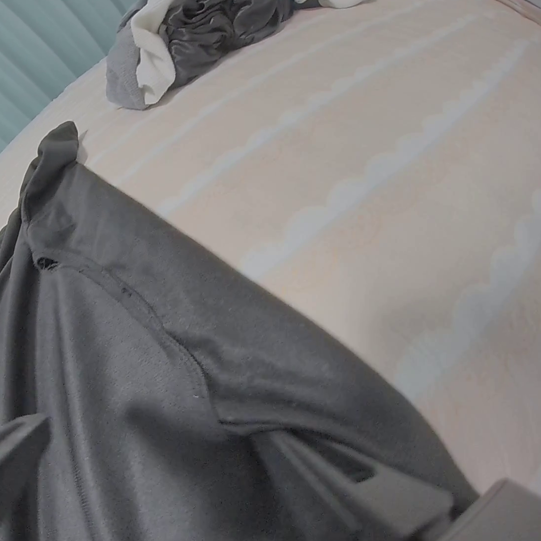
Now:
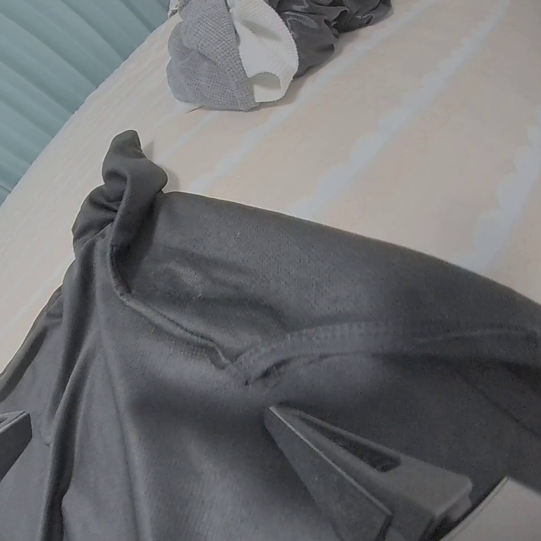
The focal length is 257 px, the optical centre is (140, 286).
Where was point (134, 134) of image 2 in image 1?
[72, 124]
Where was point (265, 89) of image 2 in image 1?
[151, 95]
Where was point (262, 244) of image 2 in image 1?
[106, 183]
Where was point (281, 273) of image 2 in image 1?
[108, 196]
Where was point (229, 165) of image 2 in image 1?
[116, 145]
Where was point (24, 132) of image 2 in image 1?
[6, 113]
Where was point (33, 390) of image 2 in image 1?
out of view
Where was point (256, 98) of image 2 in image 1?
[146, 101]
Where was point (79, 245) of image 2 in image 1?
[22, 196]
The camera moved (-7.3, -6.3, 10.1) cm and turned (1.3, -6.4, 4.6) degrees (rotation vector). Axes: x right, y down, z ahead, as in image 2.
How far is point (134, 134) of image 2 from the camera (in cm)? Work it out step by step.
In image 1: (72, 124)
Lens distortion: too large to triangulate
Depth ≈ 24.5 cm
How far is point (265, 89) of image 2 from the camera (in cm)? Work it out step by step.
In image 1: (151, 95)
Lens distortion: too large to triangulate
Depth ≈ 15.1 cm
